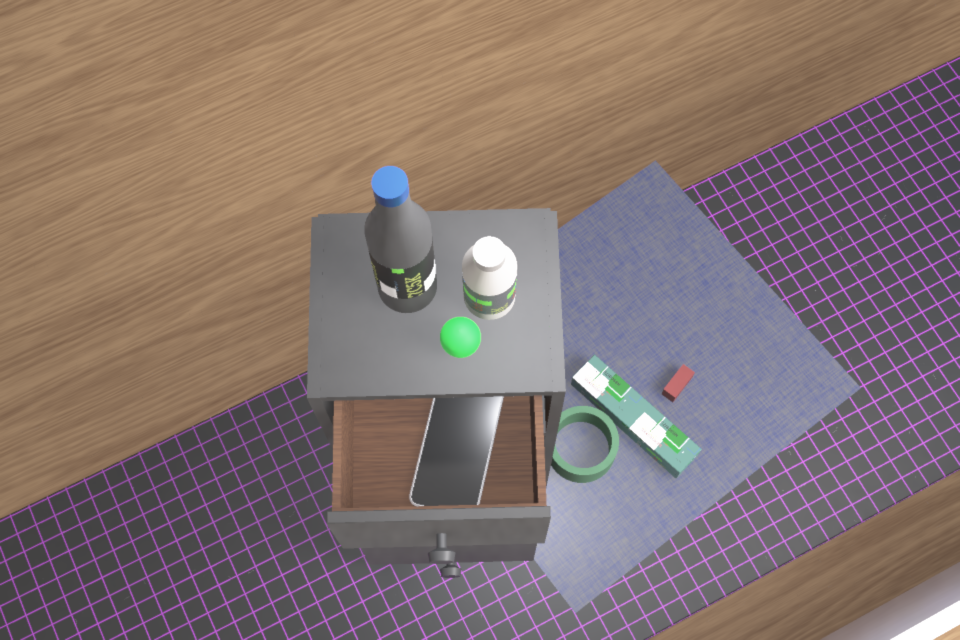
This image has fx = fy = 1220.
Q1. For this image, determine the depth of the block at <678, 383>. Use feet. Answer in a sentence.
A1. It's about 5.5 feet away.

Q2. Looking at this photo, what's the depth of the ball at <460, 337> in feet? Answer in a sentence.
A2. Its depth is about 3.8 feet.

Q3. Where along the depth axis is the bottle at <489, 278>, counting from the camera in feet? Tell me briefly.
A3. Around 3.7 feet.

